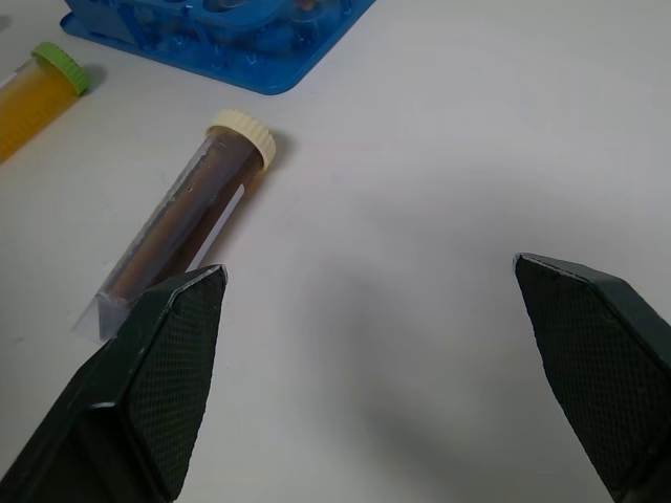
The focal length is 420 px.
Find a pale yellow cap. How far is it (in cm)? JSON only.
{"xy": [232, 119], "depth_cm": 19.3}
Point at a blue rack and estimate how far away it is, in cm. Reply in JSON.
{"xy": [259, 46], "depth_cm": 24.9}
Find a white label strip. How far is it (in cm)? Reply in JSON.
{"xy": [236, 198], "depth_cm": 18.9}
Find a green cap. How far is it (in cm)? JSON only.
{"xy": [47, 51], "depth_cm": 26.1}
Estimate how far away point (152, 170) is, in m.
0.228
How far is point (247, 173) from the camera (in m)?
0.193
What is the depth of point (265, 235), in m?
0.190
